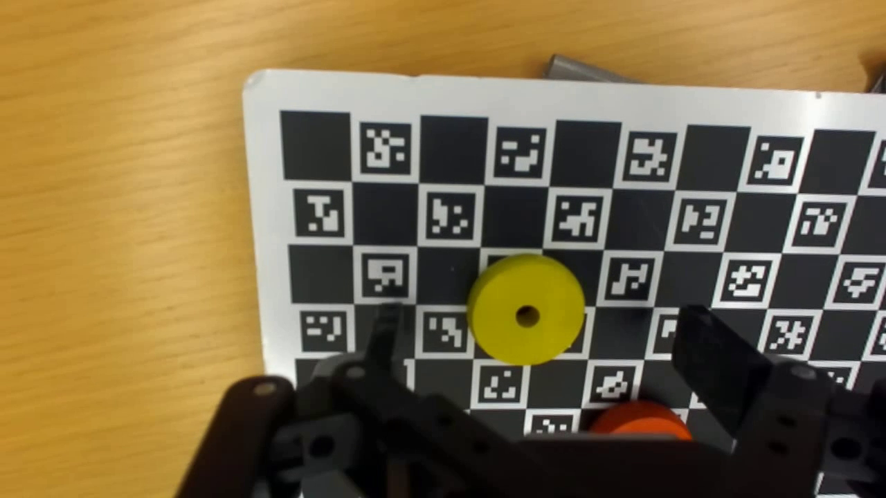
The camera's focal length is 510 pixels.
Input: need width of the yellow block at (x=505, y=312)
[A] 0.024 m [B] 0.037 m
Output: B
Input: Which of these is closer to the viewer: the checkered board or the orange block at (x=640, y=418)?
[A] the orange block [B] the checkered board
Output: B
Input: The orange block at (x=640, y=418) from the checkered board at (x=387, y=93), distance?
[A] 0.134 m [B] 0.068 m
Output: A
